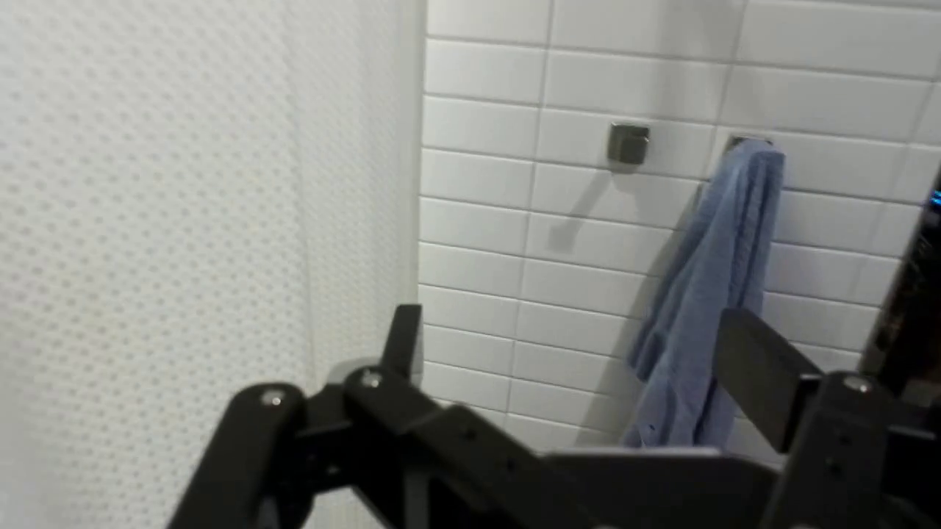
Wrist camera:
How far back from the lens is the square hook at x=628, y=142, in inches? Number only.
32.8

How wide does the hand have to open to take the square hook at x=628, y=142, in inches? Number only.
2.4

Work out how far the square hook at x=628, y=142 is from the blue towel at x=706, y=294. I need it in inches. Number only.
10.1

